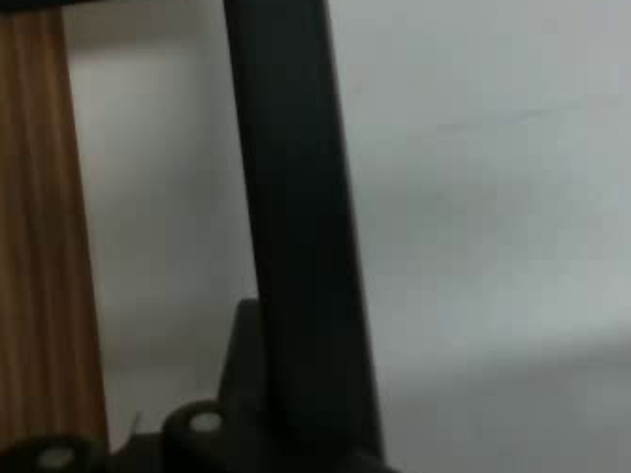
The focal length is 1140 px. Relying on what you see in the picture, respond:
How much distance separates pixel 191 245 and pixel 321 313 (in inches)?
3.49

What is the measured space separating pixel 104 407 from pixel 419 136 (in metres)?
0.083

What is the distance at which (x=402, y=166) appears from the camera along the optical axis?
22.7 cm

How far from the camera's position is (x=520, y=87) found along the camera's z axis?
224 mm

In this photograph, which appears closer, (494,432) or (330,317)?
(330,317)

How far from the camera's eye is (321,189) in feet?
0.489

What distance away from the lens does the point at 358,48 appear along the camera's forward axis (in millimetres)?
228

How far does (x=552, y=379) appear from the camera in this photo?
222mm

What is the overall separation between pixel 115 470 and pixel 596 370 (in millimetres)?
113

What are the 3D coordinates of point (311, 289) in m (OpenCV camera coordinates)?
(0.000, 0.007, 0.148)

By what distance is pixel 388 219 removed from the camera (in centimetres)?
22.7

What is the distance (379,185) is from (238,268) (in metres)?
0.033

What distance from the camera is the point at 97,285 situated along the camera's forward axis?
0.235 meters

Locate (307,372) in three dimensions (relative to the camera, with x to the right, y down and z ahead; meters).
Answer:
(-0.001, 0.017, 0.147)

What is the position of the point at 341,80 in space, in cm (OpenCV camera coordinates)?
(0.5, -3.2, 22.8)

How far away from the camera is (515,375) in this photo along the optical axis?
22.3 centimetres

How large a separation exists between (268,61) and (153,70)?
89 millimetres

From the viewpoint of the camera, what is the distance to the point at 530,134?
0.223 metres

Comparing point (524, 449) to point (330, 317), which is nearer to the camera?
point (330, 317)

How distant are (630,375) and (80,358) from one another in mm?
106
